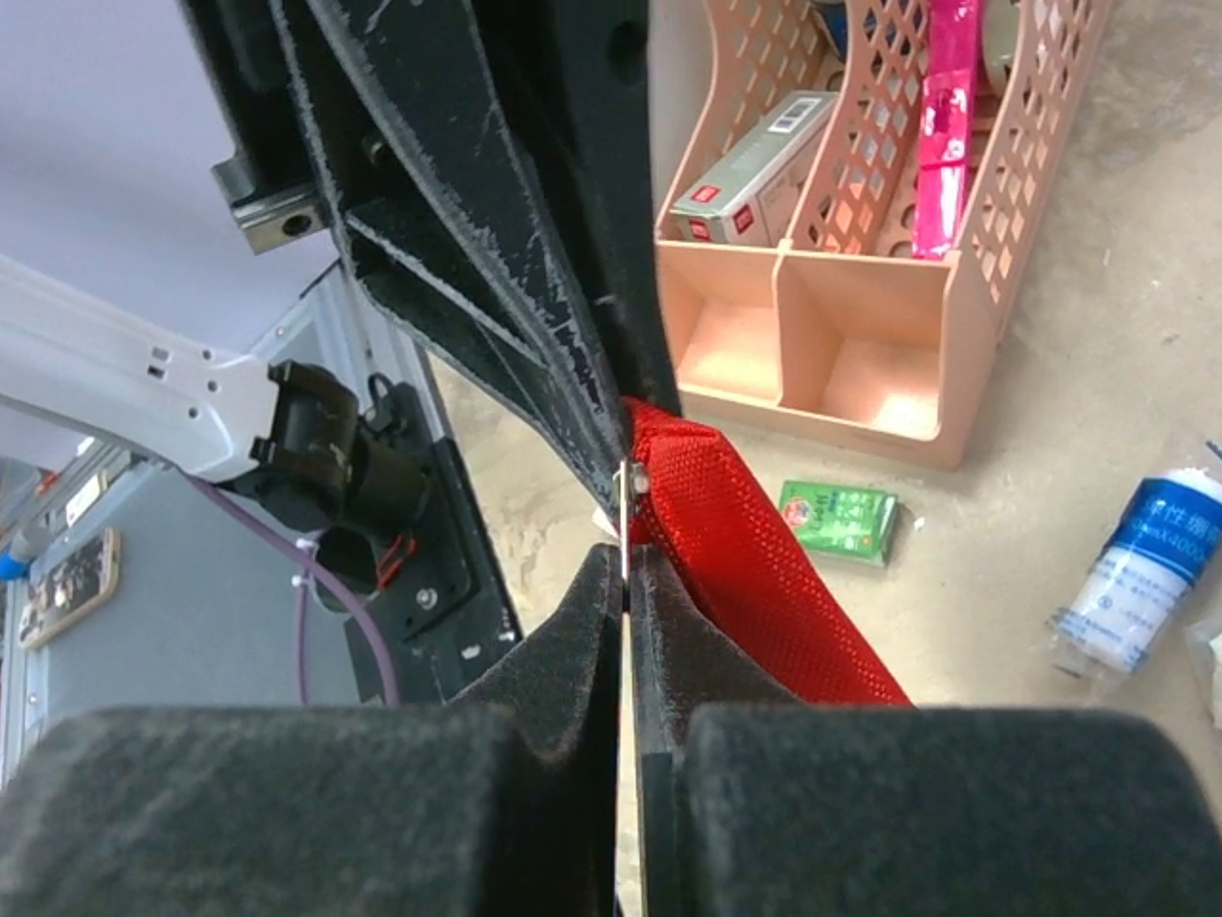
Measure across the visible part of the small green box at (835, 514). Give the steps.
Real size ≈ 3.5 cm
Edge pixels: (829, 555), (841, 485)
Size in the image = √((841 - 829)² + (555 - 485)²) = 71 px
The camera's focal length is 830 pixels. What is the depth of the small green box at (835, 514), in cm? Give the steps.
Distance from the camera = focal length × real size / size in the image = 830 × 3.5 / 71 = 40.9 cm
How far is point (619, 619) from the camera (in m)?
0.108
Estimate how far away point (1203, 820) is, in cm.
3.2
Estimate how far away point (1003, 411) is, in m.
0.400
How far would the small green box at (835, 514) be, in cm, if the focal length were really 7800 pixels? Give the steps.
Distance from the camera = focal length × real size / size in the image = 7800 × 3.5 / 71 = 384.5 cm
